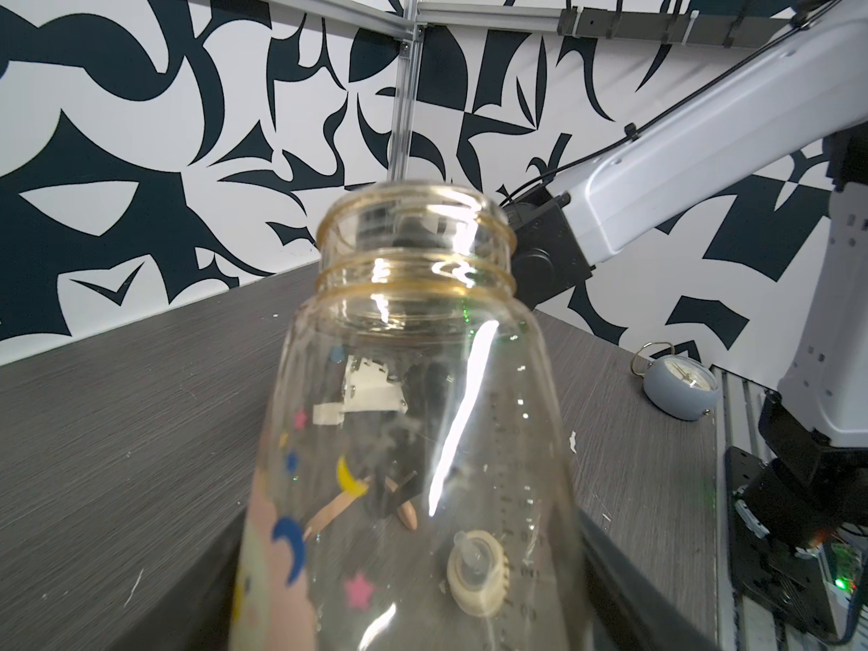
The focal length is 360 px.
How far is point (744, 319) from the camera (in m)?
0.597
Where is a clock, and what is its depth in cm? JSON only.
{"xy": [682, 387], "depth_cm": 49.9}
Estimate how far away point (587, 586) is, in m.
0.067
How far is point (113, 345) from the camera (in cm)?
47.5
